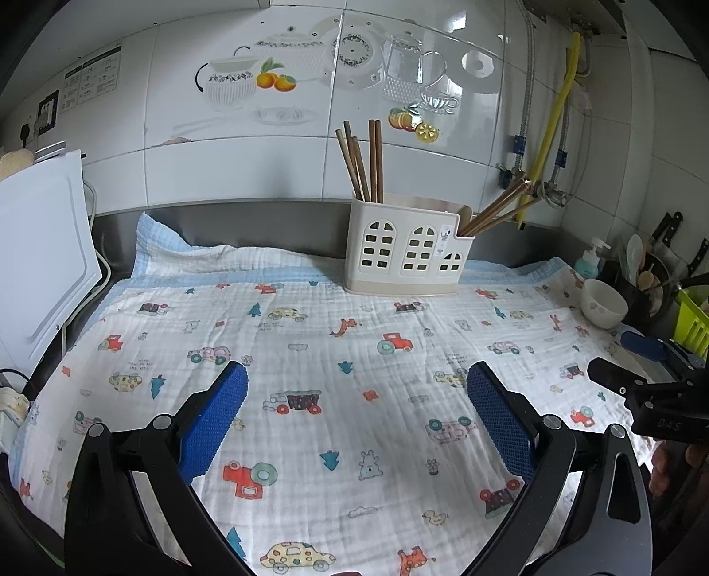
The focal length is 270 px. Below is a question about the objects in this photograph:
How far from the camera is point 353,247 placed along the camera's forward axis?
1.251 feet

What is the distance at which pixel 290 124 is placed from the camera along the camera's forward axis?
377 millimetres

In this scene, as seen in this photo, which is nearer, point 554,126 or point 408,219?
point 408,219

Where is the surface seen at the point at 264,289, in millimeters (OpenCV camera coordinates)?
(-139, 5, 395)

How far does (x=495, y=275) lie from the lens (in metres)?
0.541

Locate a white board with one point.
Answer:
(42,262)

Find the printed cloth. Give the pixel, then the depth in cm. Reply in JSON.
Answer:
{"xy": [337, 350], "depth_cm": 30.8}

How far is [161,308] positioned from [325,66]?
0.448m

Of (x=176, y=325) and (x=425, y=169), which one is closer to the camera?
(x=176, y=325)

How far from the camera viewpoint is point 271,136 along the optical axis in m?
0.380

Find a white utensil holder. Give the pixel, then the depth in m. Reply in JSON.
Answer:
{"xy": [406, 246], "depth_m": 0.379}

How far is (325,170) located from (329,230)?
10.5cm

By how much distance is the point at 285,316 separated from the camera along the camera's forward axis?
347 millimetres

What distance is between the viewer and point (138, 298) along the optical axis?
12.67 inches

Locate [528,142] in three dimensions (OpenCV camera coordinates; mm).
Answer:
(389, -326, 465)

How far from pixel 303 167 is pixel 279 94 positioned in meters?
0.136

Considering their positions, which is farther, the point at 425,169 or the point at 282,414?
the point at 425,169

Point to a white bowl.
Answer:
[603,304]

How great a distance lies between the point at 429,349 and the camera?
324 millimetres

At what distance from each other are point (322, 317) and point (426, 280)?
0.174m

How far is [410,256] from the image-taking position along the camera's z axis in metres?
0.390
